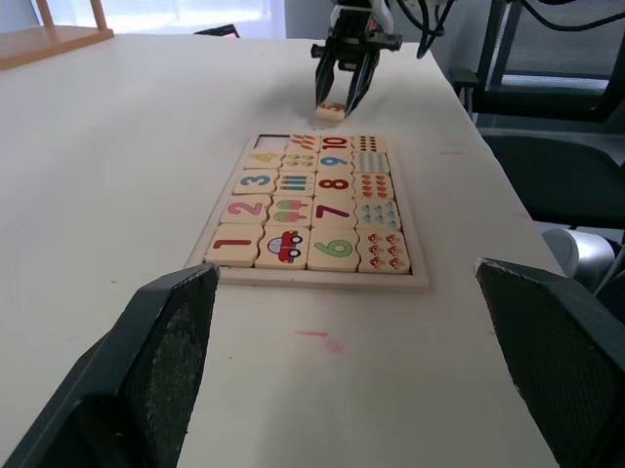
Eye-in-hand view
Quick sanity check: the point at (579,159) more than 63 cm out from the camera? -> yes
Identify the one closer to the camera: the point at (388,305) or the point at (575,317). -> point at (575,317)
How far apart are the point at (598,425) and the point at (575,317) in real space, point to point in centimeters? Leave out the unit. -> 1.7
What's the depth of the point at (193,193) in this frame in centimeters? Leave out the unit. -> 28.1
